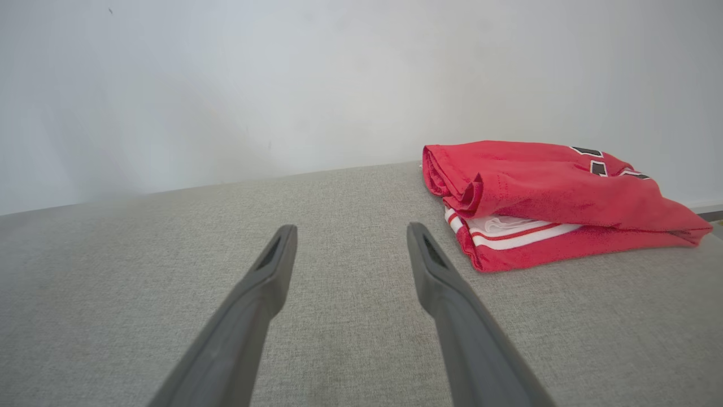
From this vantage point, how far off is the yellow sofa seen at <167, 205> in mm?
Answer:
Not found
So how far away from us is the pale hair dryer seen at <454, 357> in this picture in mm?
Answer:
Not visible
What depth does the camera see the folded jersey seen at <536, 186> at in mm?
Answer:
About 197 millimetres
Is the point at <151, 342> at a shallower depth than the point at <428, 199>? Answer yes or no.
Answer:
Yes
